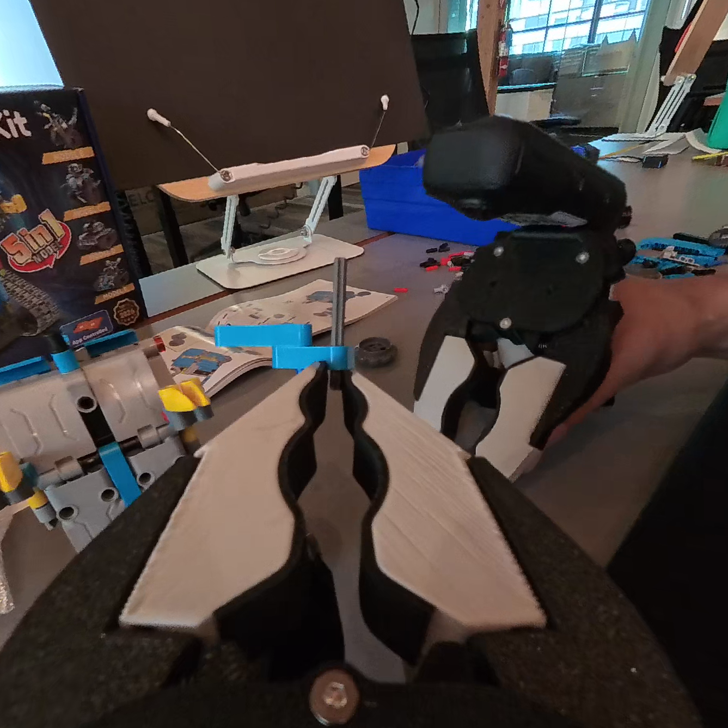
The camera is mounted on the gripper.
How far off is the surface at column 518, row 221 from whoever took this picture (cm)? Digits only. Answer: 22.4
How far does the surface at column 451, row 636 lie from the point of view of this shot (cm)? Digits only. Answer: 6.0
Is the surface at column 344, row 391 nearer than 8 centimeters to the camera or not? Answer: nope
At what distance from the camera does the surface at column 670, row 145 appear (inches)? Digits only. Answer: 53.5
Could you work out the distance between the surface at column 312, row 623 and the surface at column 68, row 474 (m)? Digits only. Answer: 0.125
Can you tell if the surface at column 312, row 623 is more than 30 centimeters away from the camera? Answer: nope
